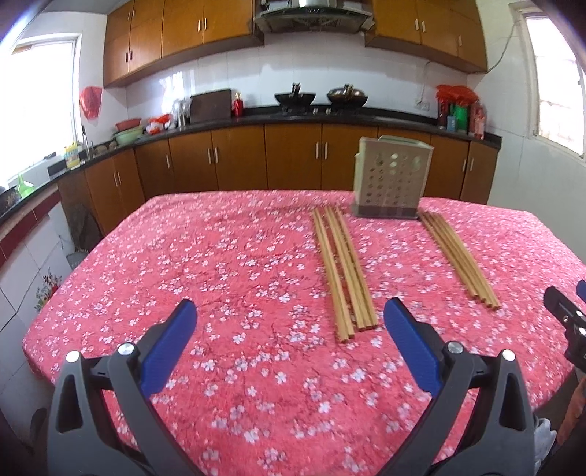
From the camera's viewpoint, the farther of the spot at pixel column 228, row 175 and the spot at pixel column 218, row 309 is the spot at pixel column 228, row 175.
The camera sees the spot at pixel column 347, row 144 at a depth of 1.4m.
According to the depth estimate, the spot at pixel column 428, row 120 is 1.7m from the camera.
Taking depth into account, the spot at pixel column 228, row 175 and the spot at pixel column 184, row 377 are 1.6m apart.
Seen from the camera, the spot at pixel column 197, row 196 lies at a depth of 0.5m.
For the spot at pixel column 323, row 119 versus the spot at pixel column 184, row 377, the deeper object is the spot at pixel column 323, row 119.
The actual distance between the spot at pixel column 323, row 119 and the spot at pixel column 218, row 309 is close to 1.4m.
